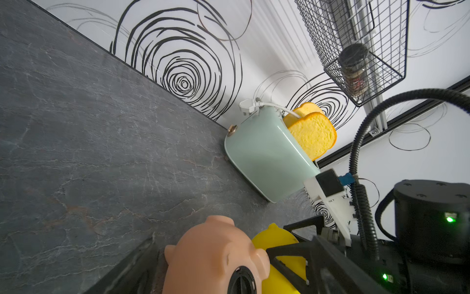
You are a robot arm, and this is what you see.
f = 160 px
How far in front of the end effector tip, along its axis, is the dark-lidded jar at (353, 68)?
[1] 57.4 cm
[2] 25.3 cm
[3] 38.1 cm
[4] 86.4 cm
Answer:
2
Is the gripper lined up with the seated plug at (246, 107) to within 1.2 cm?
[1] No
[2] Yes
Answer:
1
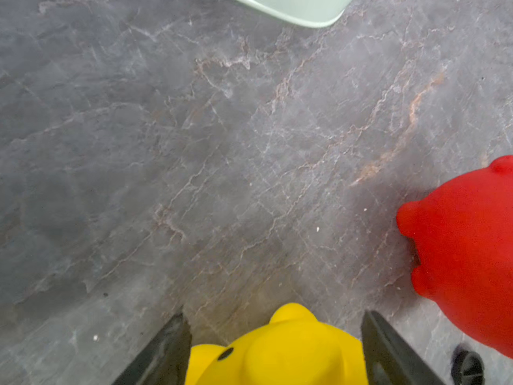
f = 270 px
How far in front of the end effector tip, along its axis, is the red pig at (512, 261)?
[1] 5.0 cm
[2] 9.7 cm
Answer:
1
